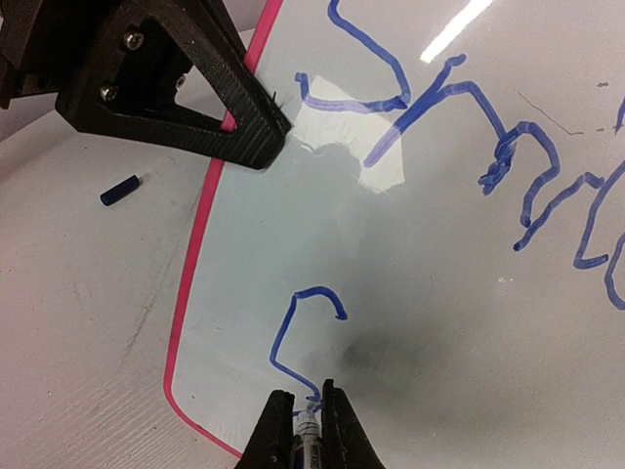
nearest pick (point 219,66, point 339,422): Point 339,422.
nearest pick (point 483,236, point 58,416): Point 483,236.
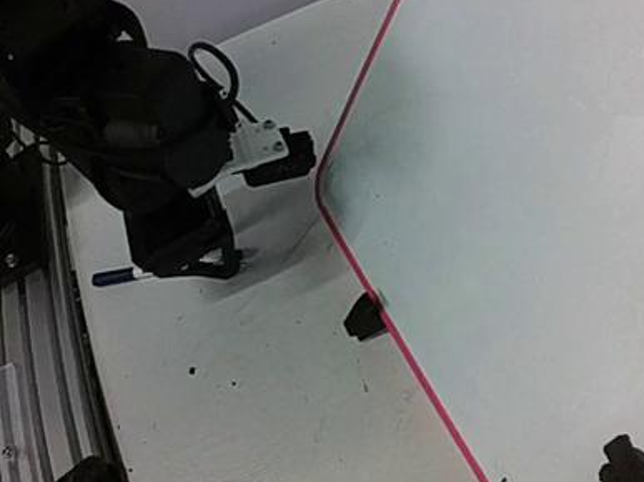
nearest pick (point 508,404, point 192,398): Point 508,404.
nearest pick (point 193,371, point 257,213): Point 193,371.
